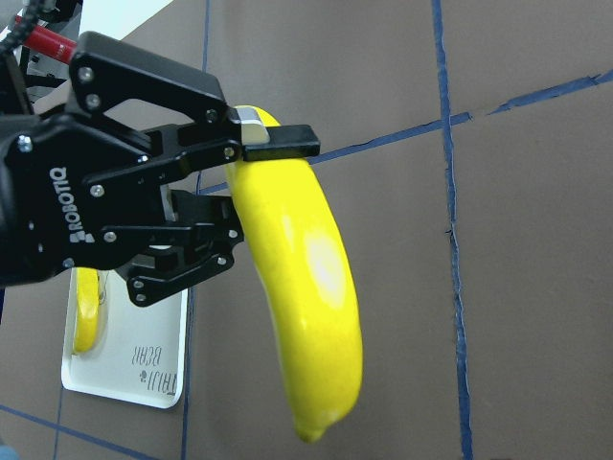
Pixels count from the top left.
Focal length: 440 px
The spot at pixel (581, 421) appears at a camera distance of 0.337m.
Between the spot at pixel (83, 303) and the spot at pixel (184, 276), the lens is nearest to the spot at pixel (184, 276).
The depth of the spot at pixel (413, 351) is 0.431m.
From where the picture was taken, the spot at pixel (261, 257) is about 0.209m away.
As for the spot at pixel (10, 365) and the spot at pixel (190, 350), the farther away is the spot at pixel (10, 365).
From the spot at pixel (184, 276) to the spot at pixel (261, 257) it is 0.069m.
